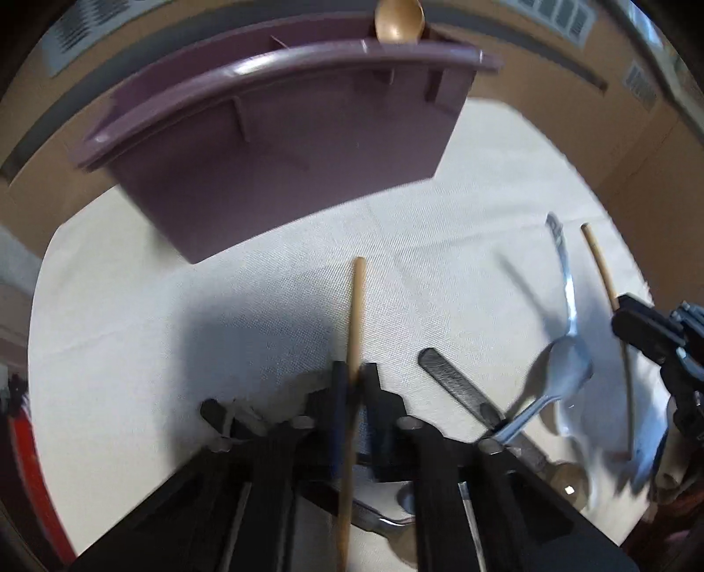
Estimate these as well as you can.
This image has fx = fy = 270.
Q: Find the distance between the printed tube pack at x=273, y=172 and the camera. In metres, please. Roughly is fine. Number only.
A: No printed tube pack visible
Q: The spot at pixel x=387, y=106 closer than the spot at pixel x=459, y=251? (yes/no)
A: Yes
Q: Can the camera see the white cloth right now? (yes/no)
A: Yes
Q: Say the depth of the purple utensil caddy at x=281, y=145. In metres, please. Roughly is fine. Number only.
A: 0.09
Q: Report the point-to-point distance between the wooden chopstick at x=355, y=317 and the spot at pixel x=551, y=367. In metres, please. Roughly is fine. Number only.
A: 0.12
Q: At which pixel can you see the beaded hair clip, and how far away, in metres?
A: No beaded hair clip visible
